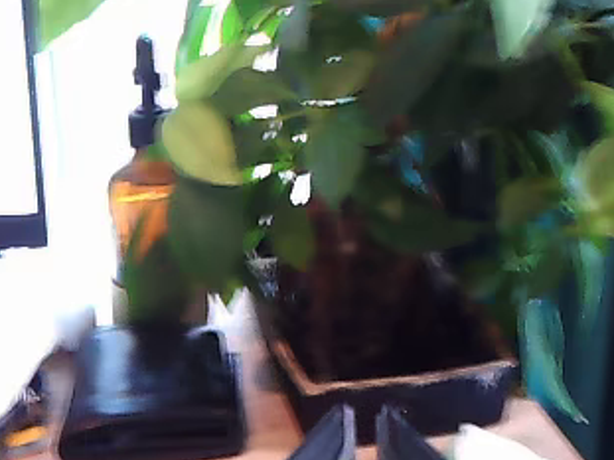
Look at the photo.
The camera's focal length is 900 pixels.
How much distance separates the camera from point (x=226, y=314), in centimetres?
61.4 centimetres.
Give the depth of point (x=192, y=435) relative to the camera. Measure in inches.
18.5 inches.
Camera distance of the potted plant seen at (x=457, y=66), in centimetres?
40.5 centimetres.
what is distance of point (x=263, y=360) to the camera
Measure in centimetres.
56.3 centimetres.
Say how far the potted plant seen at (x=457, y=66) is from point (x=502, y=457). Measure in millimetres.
194 millimetres.
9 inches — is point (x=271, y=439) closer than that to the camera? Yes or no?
No.
